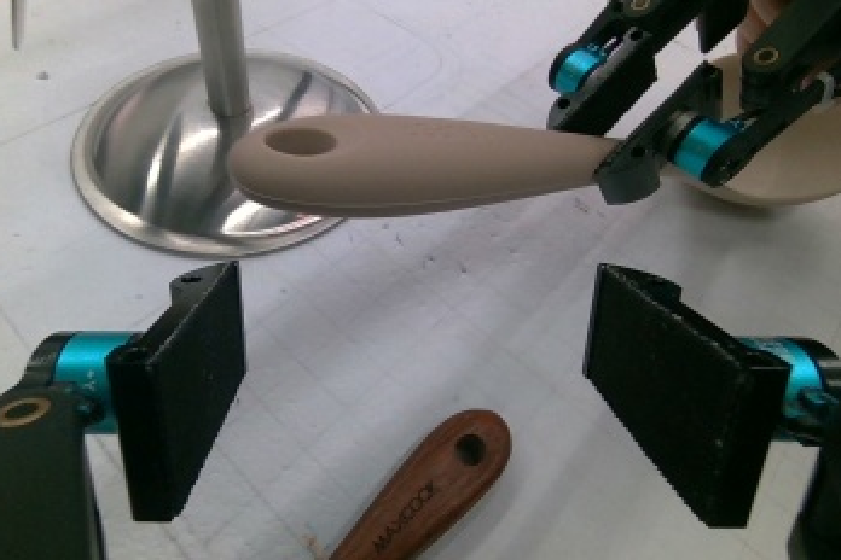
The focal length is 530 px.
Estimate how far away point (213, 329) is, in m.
0.088
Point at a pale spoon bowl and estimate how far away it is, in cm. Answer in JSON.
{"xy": [808, 162], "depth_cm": 23.8}
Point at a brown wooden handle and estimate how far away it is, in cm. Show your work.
Pixel: (433, 488)
Edges: (397, 470), (452, 525)
Span in the image = sqrt((452 - 397)^2 + (525 - 470)^2) = 78 px
True span: about 2.2 cm
Distance from the camera = focal length * true span / span in the image = 530 * 2.2 / 78 = 14.9 cm
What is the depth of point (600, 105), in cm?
16.1
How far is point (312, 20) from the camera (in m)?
0.328
